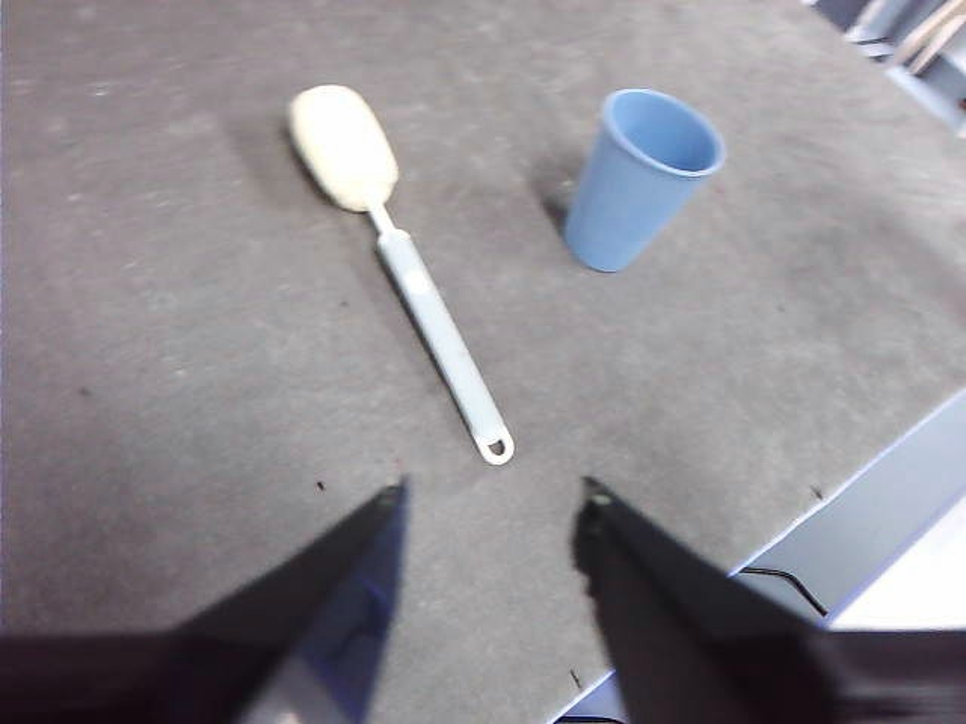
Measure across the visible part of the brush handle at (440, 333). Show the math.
Physical size ≈ 16.1 cm
Opposite edges: (388, 230), (504, 461)
Size in pixels = √((504 − 388)² + (461 − 230)²) = 258 px
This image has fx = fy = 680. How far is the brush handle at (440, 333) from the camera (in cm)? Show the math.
Depth = focal length × physical size / size in pixels = 680 × 16.1 / 258 = 42.4 cm
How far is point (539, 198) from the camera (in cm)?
52.7
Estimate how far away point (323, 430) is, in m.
0.367
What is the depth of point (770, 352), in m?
0.515
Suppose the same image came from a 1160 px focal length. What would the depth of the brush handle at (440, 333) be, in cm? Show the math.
Depth = focal length × physical size / size in pixels = 1160 × 16.1 / 258 = 72.4 cm
